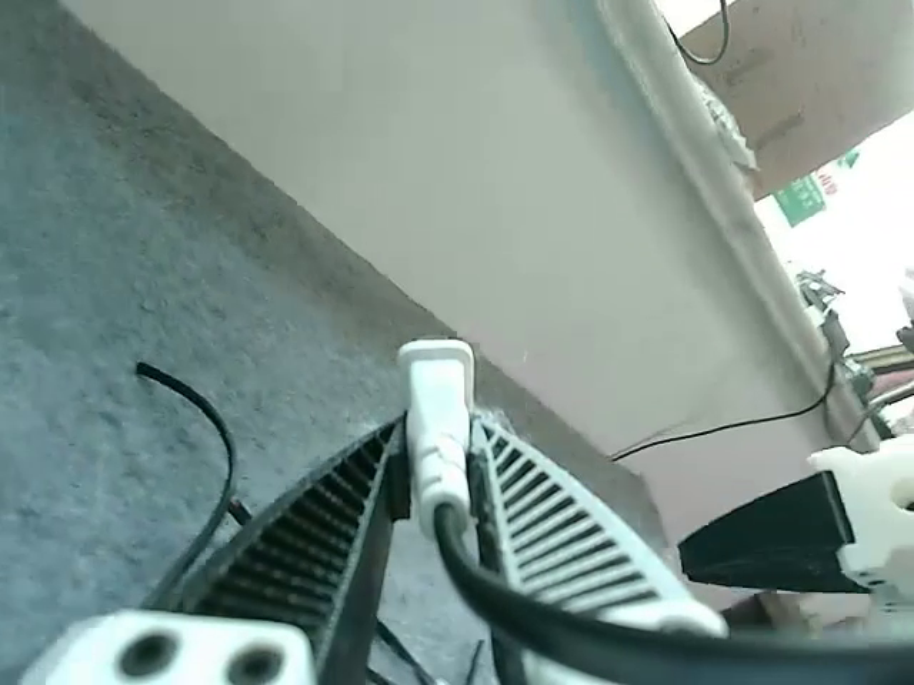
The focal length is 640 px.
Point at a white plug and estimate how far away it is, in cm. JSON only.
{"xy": [436, 377], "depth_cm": 13.4}
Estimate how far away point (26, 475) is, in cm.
20.2
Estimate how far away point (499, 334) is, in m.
0.594
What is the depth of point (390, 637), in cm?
31.3
